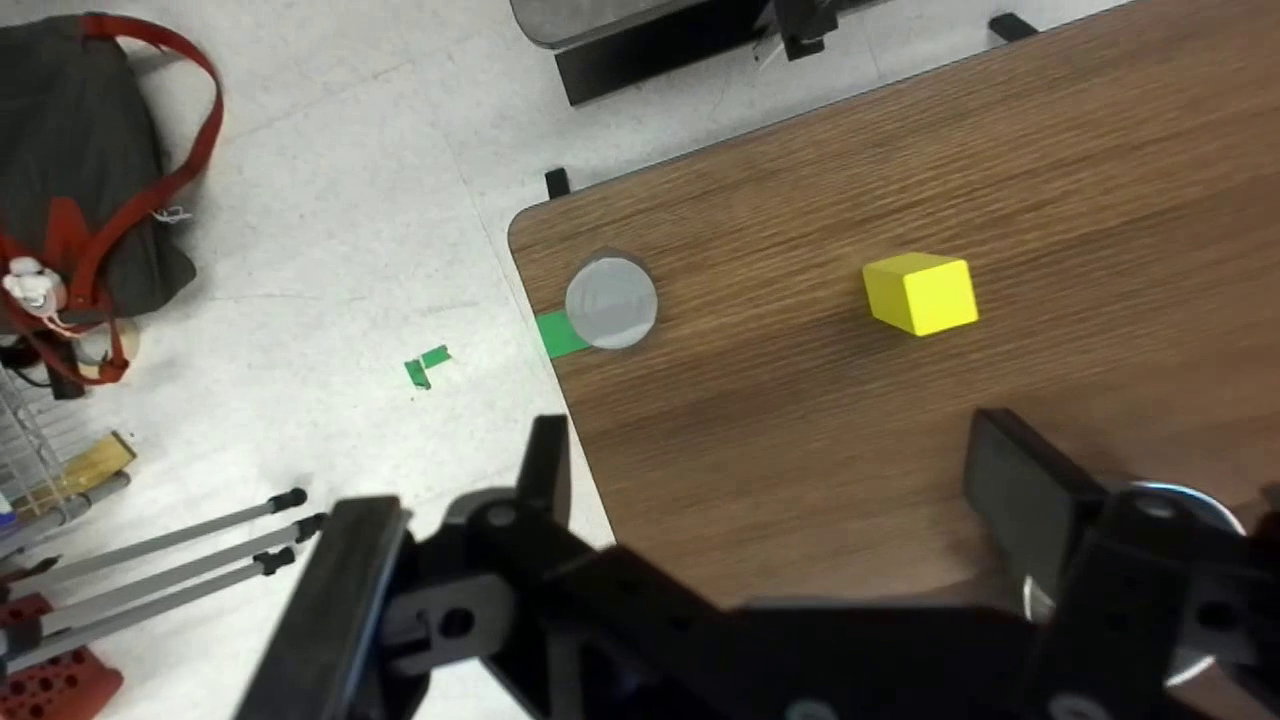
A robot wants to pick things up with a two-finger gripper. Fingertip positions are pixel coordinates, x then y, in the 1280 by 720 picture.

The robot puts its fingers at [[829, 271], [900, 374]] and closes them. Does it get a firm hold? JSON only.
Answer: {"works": false, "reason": "slips"}

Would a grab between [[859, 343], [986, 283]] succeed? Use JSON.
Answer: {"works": true}

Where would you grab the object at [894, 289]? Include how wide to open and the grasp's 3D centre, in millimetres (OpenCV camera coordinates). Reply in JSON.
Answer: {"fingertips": [[857, 298], [972, 277]], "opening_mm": 58, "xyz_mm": [138, -37, 370]}

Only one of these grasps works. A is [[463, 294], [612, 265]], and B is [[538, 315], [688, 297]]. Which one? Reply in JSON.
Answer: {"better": "B", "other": "finger_hits_object"}

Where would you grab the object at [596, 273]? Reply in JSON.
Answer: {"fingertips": [[550, 281], [674, 311]]}

